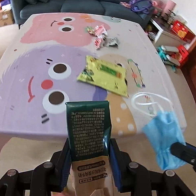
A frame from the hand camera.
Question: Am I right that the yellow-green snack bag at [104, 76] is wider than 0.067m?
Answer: Yes

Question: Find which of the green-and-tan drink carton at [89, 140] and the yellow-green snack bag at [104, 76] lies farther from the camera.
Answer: That's the yellow-green snack bag.

